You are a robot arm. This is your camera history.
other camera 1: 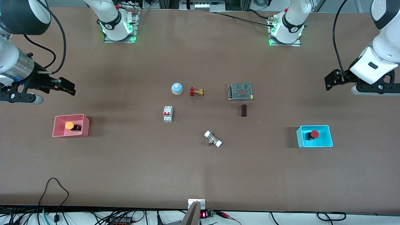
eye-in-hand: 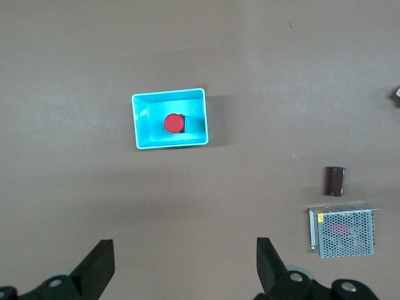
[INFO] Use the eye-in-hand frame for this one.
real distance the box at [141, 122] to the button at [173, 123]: 8 cm
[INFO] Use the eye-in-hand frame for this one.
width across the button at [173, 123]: 4 cm
